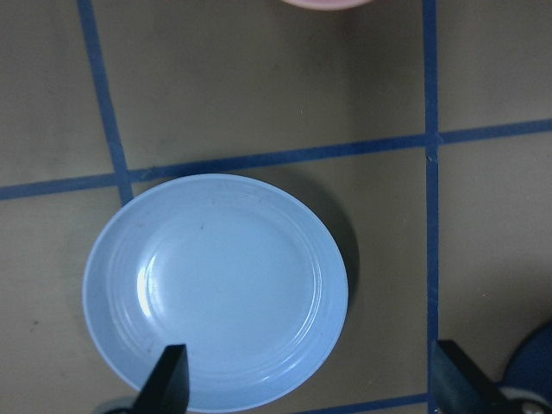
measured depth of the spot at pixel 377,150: 309 millimeters.
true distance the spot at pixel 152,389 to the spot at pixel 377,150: 243 millimeters.
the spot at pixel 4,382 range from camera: 336 millimeters.
